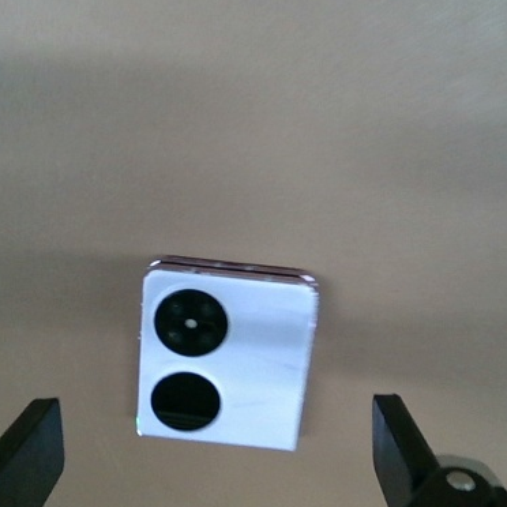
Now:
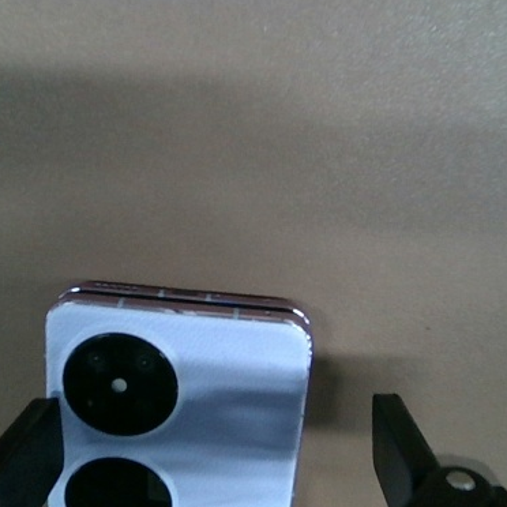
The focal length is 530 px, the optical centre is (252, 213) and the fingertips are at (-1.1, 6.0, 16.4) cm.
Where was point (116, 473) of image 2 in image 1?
[185, 381]
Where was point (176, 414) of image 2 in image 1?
[227, 343]
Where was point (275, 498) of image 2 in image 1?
[292, 401]
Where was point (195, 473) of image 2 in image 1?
[238, 383]
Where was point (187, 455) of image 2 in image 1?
[233, 371]
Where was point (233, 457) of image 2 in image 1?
[264, 373]
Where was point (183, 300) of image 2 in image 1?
[233, 269]
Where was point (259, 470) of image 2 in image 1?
[282, 383]
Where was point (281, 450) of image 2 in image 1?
[297, 370]
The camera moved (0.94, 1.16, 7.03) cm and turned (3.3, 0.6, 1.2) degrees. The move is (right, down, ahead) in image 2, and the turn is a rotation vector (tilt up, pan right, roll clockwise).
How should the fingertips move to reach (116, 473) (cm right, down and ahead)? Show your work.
Same point in image 1: (185, 381)
Lens distortion: small
Without the rotation = (185, 381) rotated by (-3.3, -0.6, -1.2) degrees = (182, 417)
Shift in x = 182 − 116 = 66 px
Pixels from centre = 182 − 252 = -70 px
Depth = (focal length × move right − pixels from centre × move ahead) ÷ shift = (530 × 0.94 − (-70) × 7.03) ÷ 66 = (498.2 − (-492.1)) ÷ 66 = 990.3 ÷ 66 = 15.0 cm
Right of the camera ≈ -3.9 cm
Down from the camera ≈ 7.5 cm
Offset = (right, down, depth) − fingertips = (-3.9, 7.5, 15.0) − (-1.1, 6.0, 16.4) = (-2.8, 1.5, -1.4) cm
Is that point where the fingertips would close? maybe
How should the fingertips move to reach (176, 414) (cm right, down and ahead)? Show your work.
Same point in image 1: (227, 343)
Lens distortion: small
Without the rotation = (227, 343) rotated by (-3.3, -0.6, -1.2) degrees = (224, 377)
Shift in x = 224 − 176 = 48 px
Pixels from centre = 224 − 252 = -28 px
Depth = (focal length × move right − pixels from centre × move ahead) ÷ shift = (530 × 0.94 − (-28) × 7.03) ÷ 48 = (498.2 − (-196.84)) ÷ 48 = 695.04 ÷ 48 = 14.5 cm
Right of the camera = (x − centre x) × depth ÷ focal length = (176 − 252) × 14.5 ÷ 530 = -2.1 cm
Down from the camera = (y − centre y) × depth ÷ focal length = (414 − 213) × 14.5 ÷ 530 = 5.5 cm
Offset = (right, down, depth) − fingertips = (-2.1, 5.5, 14.5) − (-1.1, 6.0, 16.4) = (-1.0, -0.5, -1.9) cm
Is that point where the fingertips would close? yes
